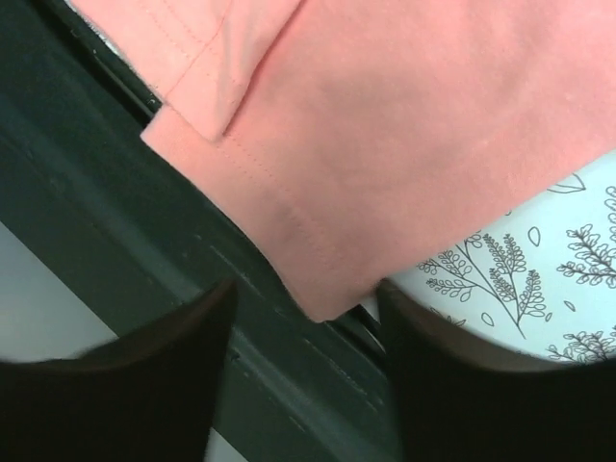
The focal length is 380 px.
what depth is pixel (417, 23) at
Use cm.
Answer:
11.1 cm
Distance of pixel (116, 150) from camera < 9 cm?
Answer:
No
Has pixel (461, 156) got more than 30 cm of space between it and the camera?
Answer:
No
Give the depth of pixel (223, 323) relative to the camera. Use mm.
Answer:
122 mm
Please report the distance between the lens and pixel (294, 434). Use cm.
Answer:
20.6 cm
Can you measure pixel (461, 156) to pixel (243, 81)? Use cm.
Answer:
7.5 cm
